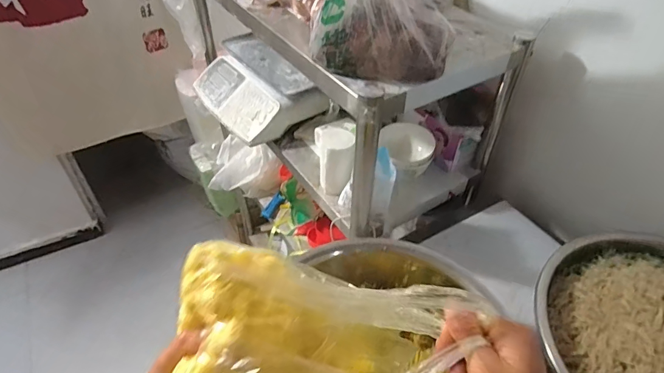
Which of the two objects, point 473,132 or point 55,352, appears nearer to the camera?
point 473,132

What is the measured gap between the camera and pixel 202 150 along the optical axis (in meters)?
1.574

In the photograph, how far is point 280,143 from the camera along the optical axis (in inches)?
39.38

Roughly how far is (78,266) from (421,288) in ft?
6.567

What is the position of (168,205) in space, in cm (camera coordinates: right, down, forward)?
(-79.2, 9.3, 198.9)

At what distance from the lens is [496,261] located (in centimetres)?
78.5

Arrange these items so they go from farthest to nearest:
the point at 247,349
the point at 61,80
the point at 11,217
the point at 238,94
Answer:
the point at 11,217 → the point at 61,80 → the point at 238,94 → the point at 247,349

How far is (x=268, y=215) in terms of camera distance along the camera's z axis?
52.10 inches

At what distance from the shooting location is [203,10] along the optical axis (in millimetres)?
1134

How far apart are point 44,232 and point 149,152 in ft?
1.933

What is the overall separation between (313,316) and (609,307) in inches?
17.99

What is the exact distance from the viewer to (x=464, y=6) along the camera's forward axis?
915 mm

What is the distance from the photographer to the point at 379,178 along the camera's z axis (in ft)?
2.349

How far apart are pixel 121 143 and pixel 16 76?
1.409 feet

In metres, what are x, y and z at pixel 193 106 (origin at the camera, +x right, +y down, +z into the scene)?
(-0.520, -0.303, 1.547)

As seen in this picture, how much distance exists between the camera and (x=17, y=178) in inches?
66.63

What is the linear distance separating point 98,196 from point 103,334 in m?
0.678

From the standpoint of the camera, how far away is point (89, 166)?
5.707ft

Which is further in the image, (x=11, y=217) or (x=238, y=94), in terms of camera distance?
(x=11, y=217)

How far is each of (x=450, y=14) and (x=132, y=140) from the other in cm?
143.6

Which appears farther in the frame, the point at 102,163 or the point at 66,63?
the point at 102,163

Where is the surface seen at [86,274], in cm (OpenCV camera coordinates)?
(-113.9, 41.0, 190.5)

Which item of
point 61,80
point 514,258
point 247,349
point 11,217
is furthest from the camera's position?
point 11,217
